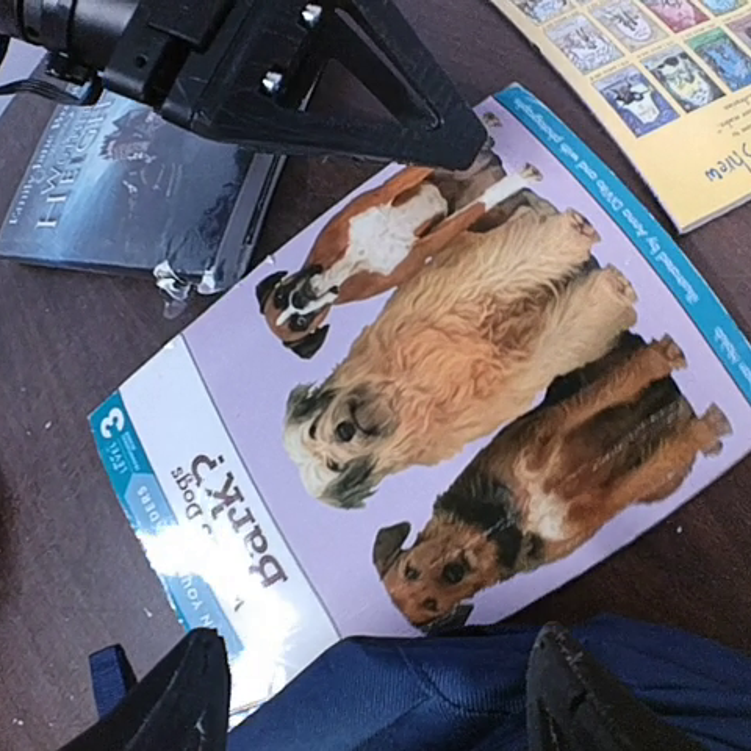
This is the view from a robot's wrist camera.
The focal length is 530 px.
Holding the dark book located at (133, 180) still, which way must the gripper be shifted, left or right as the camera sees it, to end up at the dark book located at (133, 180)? Left.
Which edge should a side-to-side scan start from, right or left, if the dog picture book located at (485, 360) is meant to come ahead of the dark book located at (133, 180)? Right.
